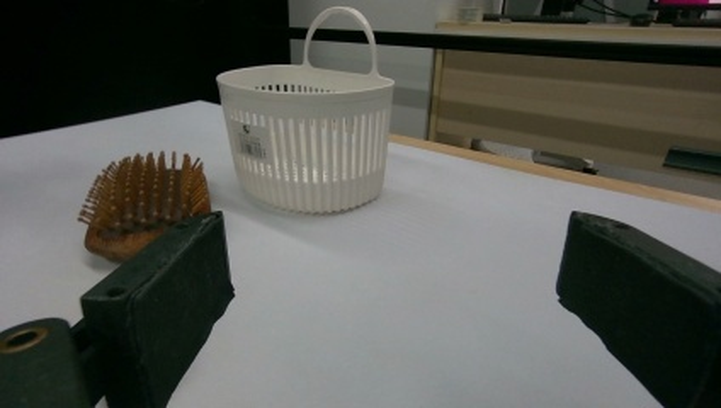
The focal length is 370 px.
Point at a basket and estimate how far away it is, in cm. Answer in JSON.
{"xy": [306, 145], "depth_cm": 27.9}
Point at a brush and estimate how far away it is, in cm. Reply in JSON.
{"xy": [140, 208], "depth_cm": 25.3}
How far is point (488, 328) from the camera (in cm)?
20.1
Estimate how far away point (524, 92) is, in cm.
131.4
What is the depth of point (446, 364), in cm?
18.0
